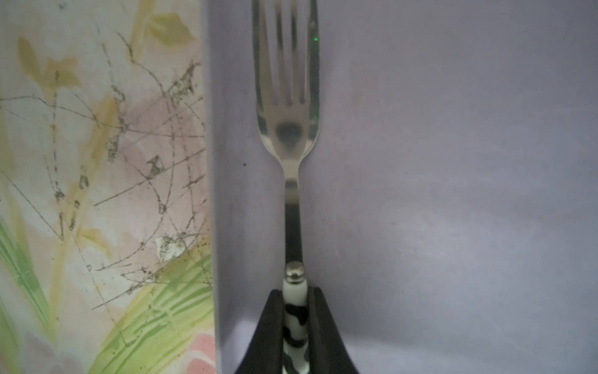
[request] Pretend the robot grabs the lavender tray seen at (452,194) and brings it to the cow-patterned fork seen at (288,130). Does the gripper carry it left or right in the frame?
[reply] left
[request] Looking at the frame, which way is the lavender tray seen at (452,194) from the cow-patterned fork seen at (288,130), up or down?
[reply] down
